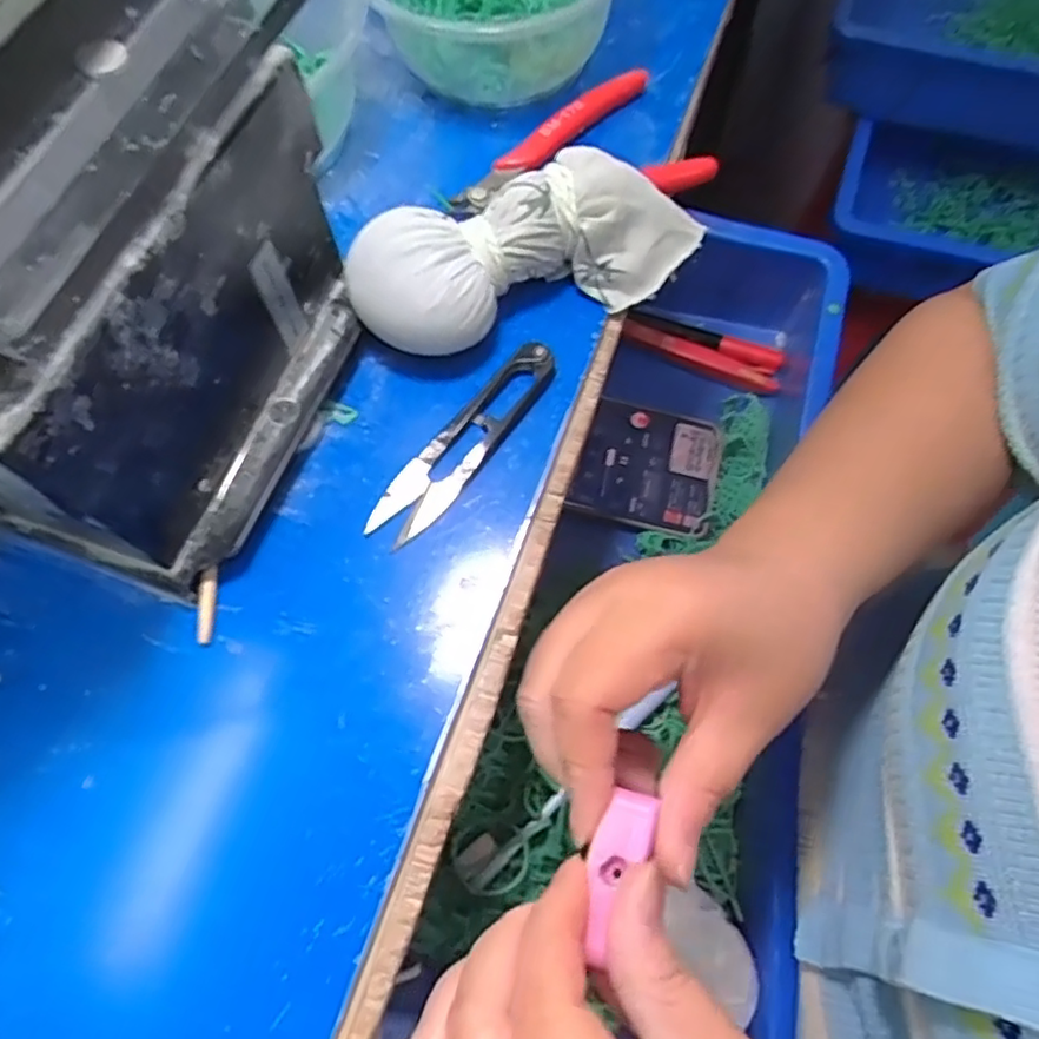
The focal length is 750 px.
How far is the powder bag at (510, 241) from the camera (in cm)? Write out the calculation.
Edges: (356, 313), (674, 202)
Actual size ≈ 14.2 cm
Size in pixels = √((674 − 356)² + (313 − 202)²) = 337 px
Distance from the camera = focal length × actual size / size in pixels = 750 × 14.2 / 337 = 31.6 cm
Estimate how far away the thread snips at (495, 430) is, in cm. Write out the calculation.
Edges: (543, 345), (367, 536)
Actual size ≈ 10.4 cm
Size in pixels = √((543 − 367)² + (536 − 345)²) = 260 px
Distance from the camera = focal length × actual size / size in pixels = 750 × 10.4 / 260 = 30.0 cm
